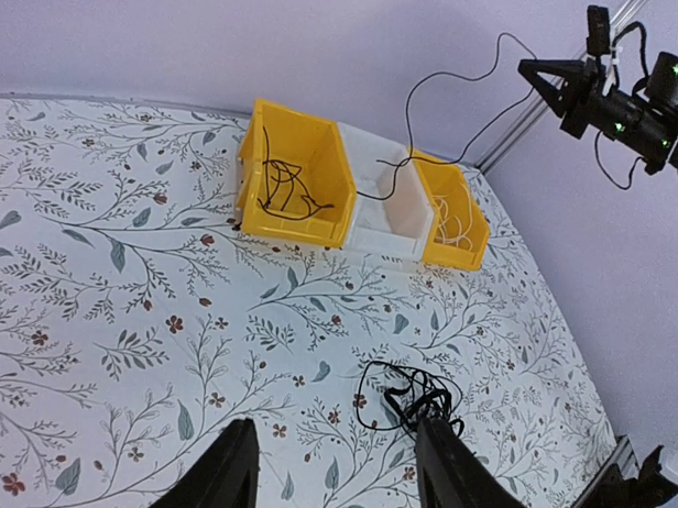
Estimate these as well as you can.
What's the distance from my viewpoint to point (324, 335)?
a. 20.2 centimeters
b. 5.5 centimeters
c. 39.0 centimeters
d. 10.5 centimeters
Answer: c.
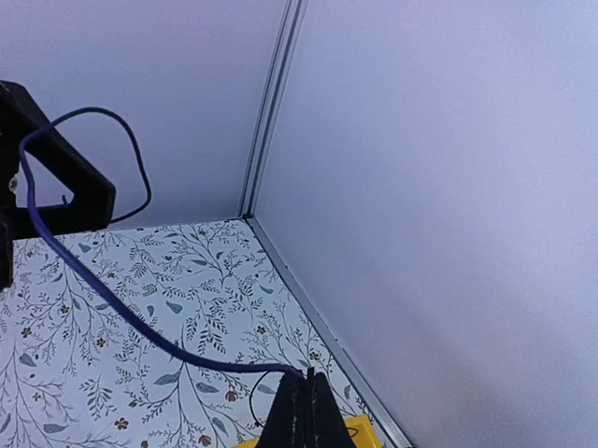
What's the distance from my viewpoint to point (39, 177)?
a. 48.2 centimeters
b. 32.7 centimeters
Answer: a.
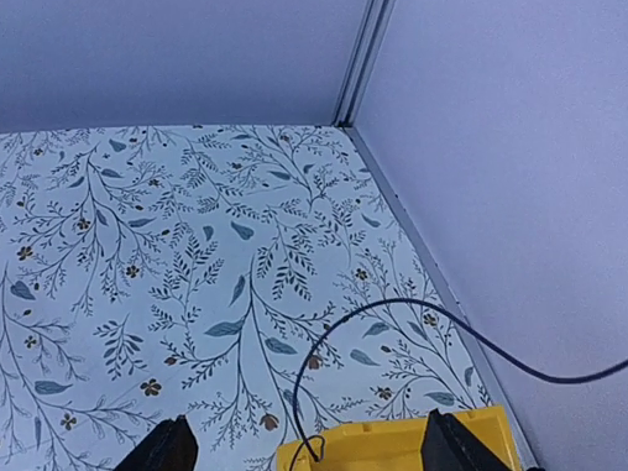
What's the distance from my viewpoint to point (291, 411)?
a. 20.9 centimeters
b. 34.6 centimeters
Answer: b.
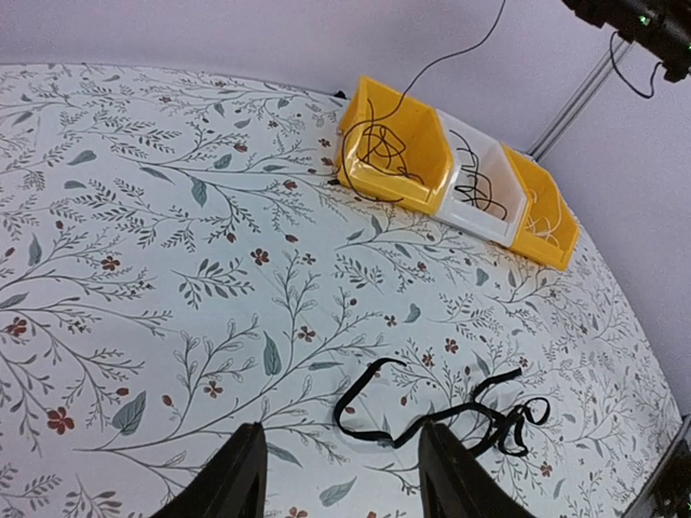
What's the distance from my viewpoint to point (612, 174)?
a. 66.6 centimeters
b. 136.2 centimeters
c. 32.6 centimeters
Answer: a.
